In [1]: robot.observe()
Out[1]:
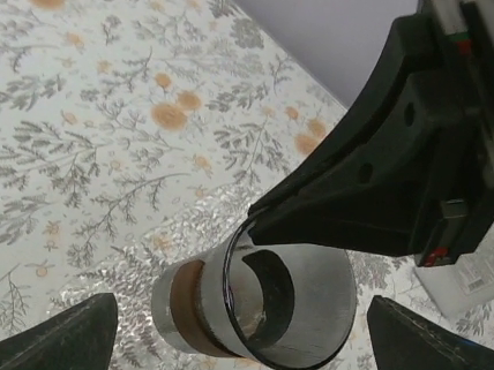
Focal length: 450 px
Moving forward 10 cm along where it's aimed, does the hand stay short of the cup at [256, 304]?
No

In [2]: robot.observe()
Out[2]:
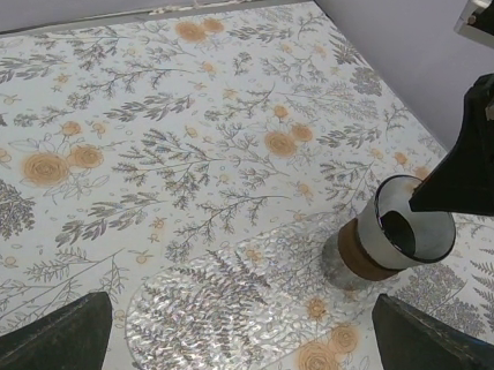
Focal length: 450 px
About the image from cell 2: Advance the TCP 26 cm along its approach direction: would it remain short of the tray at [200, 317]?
No

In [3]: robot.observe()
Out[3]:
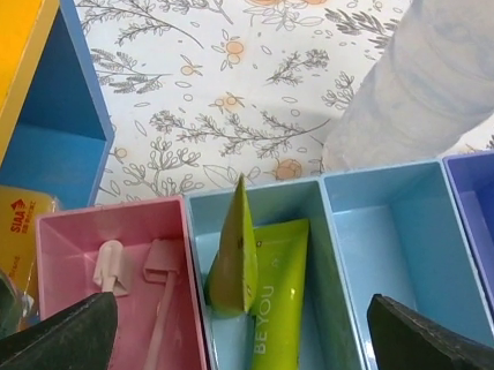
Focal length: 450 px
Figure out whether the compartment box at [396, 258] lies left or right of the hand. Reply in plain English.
The compartment box at [396, 258]? right.

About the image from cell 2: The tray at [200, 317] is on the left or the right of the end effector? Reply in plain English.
Left, no doubt.

